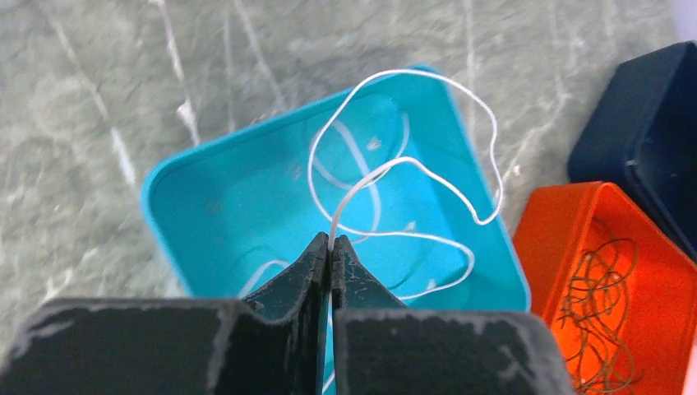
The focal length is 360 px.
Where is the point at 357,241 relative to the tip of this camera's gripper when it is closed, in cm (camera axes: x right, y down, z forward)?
(1.3, 1.2, 10.1)

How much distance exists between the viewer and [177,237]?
0.205 metres

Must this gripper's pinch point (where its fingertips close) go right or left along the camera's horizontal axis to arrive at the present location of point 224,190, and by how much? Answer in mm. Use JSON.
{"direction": "left", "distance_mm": 69}

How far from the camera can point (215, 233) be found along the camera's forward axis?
213 millimetres

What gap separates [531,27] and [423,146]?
19.2 centimetres

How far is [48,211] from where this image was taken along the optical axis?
0.597 ft

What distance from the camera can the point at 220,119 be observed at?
22.0 centimetres

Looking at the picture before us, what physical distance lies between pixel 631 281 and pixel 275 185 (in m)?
0.395

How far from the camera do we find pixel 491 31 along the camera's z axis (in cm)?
31.9

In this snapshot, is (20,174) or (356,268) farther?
(20,174)

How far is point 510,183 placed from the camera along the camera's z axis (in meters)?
0.317

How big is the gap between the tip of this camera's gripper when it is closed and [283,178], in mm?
95

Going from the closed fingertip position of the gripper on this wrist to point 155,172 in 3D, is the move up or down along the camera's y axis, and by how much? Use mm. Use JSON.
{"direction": "up", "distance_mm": 29}

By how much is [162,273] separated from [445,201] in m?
0.199

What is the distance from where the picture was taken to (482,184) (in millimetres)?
230

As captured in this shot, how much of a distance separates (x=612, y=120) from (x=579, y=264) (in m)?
0.144

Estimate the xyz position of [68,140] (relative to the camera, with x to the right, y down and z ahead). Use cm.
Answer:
(-14.9, -3.2, 18.7)

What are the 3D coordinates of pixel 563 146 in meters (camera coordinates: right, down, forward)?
(0.215, -0.053, 0.350)

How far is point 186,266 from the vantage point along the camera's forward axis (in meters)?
0.205

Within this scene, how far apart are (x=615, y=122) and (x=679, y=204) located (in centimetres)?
18.4

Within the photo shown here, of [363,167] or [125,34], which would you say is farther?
[363,167]

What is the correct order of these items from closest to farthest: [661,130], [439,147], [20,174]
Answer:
1. [20,174]
2. [439,147]
3. [661,130]

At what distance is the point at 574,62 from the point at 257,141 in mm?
343

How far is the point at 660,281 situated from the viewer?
0.362 meters

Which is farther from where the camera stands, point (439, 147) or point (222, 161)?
point (439, 147)

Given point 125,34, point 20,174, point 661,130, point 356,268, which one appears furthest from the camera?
point 661,130

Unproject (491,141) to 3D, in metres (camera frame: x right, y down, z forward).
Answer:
(0.126, -0.051, 0.310)
